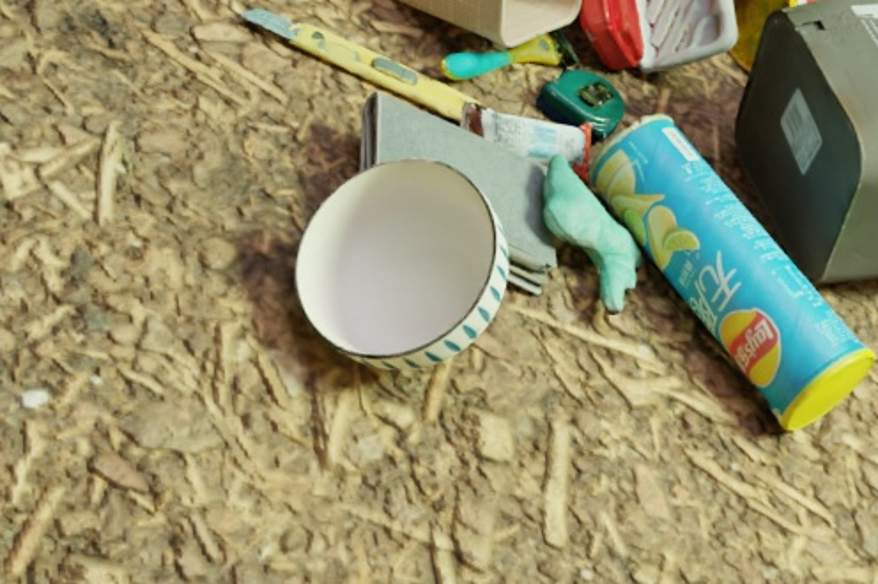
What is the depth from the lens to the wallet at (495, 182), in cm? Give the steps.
Edge pixels: (365, 104), (556, 258)
Physical size across the line of sight ≈ 15.1 cm
Apparent size = √((556 − 365)² + (258 − 104)²) = 245 px
Focal length ≈ 1620 px
Depth = focal length × physical size / apparent size = 1620 × 15.1 / 245 = 99.8 cm
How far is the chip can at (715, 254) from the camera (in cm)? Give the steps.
Edge pixels: (609, 138), (838, 403)
Physical size across the line of sight ≈ 22.2 cm
Apparent size = √((838 − 609)² + (403 − 138)²) = 350 px
Depth = focal length × physical size / apparent size = 1620 × 22.2 / 350 = 102.8 cm
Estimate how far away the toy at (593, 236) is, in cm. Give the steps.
Edge pixels: (545, 167), (634, 287)
Physical size across the line of sight ≈ 9.3 cm
Apparent size = √((634 − 545)² + (287 − 167)²) = 149 px
Depth = focal length × physical size / apparent size = 1620 × 9.3 / 149 = 101.1 cm
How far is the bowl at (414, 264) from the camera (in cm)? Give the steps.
Edge pixels: (294, 264), (509, 264)
Physical size across the line of sight ≈ 11.8 cm
Apparent size = 509 − 294 = 215 px
Depth = focal length × physical size / apparent size = 1620 × 11.8 / 215 = 88.9 cm
